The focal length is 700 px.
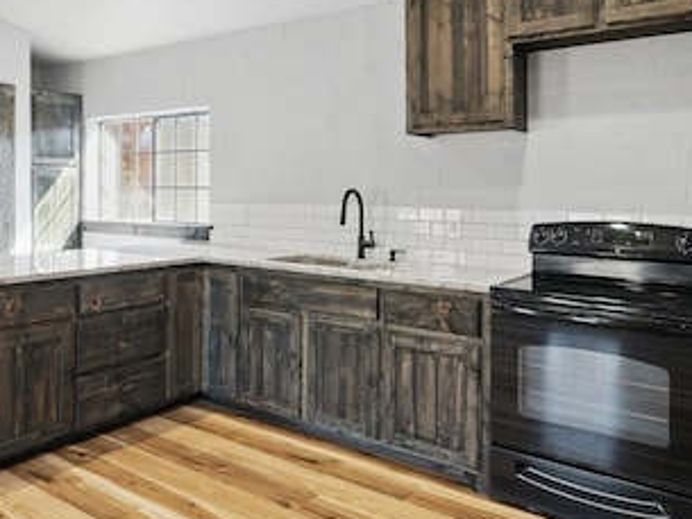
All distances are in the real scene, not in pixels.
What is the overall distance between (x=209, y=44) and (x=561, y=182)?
8.79ft

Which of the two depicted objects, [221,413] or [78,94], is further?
[78,94]

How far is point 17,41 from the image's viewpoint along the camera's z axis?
498 centimetres

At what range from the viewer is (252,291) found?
3912mm

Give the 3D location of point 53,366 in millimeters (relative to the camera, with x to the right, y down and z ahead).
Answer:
(-1415, 516, 3254)

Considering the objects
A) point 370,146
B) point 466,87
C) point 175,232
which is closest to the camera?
point 466,87

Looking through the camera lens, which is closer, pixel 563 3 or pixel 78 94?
pixel 563 3

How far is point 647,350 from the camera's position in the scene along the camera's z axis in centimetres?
284

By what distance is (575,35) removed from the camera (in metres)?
3.25

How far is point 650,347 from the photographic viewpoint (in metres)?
2.84

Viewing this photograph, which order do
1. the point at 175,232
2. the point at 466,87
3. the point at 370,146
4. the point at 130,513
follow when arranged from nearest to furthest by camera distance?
1. the point at 130,513
2. the point at 466,87
3. the point at 370,146
4. the point at 175,232

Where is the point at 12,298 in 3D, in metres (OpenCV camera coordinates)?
(-1.51, 0.18, 3.00)

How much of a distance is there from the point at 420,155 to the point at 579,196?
2.88ft

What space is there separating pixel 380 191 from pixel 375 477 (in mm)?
1642

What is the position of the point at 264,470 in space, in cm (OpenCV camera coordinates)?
(-40, 97, 336)

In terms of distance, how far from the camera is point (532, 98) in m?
3.67

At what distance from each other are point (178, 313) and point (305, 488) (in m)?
1.29

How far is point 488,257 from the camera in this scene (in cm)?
391

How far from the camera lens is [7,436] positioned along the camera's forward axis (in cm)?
308

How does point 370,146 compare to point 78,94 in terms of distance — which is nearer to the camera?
point 370,146

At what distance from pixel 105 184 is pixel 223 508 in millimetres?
3740

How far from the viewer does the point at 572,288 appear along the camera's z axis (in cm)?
316

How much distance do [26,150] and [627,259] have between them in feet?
13.9
